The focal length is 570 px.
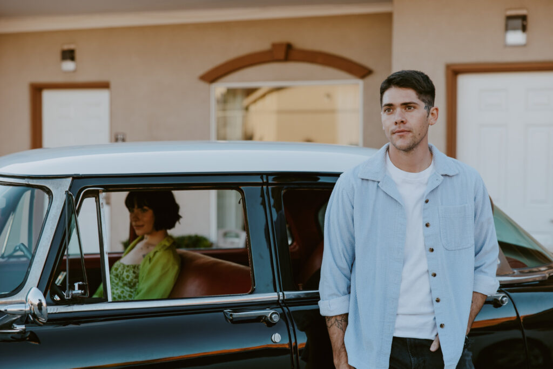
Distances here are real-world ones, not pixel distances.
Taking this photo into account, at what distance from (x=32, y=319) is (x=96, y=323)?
0.21m

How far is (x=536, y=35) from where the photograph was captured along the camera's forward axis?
6.14 m

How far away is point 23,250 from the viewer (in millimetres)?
2328

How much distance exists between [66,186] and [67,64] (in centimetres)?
659

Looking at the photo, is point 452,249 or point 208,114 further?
point 208,114

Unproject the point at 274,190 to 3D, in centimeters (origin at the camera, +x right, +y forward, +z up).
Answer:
(-1, 227, -3)

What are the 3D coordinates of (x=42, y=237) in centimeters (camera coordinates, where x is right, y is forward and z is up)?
(-83, 202, -19)

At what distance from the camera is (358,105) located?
754cm

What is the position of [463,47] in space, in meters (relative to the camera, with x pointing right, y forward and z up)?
(2.08, 6.29, 1.52)

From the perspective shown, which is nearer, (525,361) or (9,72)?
(525,361)

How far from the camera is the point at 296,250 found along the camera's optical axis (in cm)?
304

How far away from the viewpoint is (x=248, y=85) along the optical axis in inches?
306

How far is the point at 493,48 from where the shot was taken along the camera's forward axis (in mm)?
6230

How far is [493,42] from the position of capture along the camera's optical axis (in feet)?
20.4

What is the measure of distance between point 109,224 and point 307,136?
3006 mm

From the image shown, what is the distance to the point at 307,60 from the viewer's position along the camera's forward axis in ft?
24.5

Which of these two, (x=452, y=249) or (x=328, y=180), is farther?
(x=328, y=180)

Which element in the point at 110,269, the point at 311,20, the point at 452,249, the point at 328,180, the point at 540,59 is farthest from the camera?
the point at 311,20

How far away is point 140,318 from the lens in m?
2.05

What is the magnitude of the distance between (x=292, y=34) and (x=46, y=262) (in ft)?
19.7

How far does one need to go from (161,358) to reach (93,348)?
9.3 inches

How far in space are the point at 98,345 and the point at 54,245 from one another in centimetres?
39

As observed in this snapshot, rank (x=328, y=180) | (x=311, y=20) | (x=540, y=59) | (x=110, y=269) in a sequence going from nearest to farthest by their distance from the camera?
(x=328, y=180) < (x=110, y=269) < (x=540, y=59) < (x=311, y=20)
